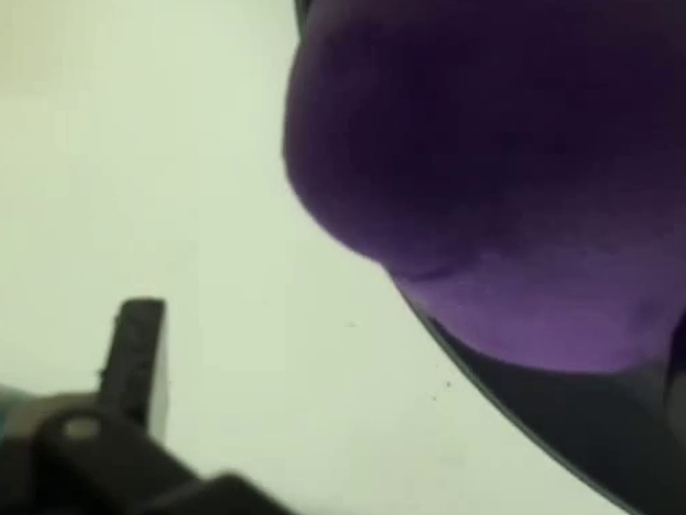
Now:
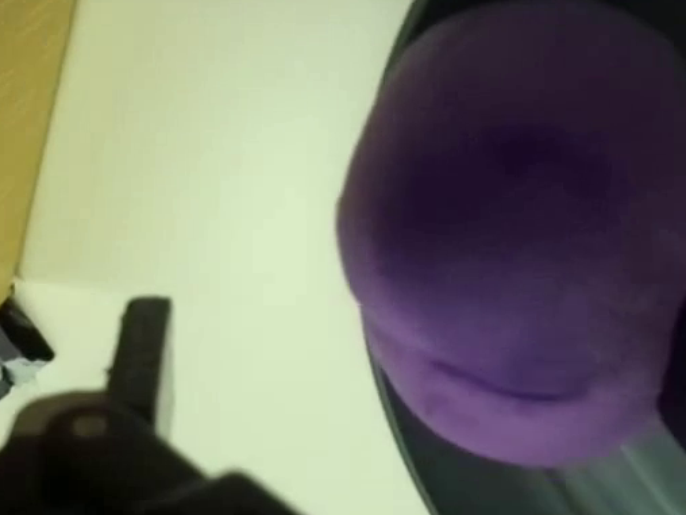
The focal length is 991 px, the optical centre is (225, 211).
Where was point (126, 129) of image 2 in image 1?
out of view
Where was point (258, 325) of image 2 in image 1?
[141, 107]
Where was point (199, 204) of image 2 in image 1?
out of view
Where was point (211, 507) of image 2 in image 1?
on the gripper
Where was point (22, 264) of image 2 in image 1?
out of view
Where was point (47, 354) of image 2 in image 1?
out of view
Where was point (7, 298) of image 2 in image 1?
out of view
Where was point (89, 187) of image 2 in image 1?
out of view
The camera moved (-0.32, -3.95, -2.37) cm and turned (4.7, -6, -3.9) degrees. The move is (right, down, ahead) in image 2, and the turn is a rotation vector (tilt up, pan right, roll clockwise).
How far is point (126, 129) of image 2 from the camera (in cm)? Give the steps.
In image 1: out of view, so can't triangulate
Depth by eye: about 28.2 cm
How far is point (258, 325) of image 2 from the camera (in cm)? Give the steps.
In image 1: (141, 107)
Lens distortion: small
With the camera's turn undone = (141, 107) rotated by (-4.7, 6, 3.9) degrees = (250, 187)
Disparity in y = 187 - 325 = -138 px
Pixels from centre = 187 - 211 = -24 px
Depth = (focal length * move down - pixels from centre * move ahead) / disparity = (991 * (-3.95) - (-24) * (-2.37)) / (-138) = (-3914.45 - 56.88) / (-138) = -3971.33 / (-138) = 28.8 cm
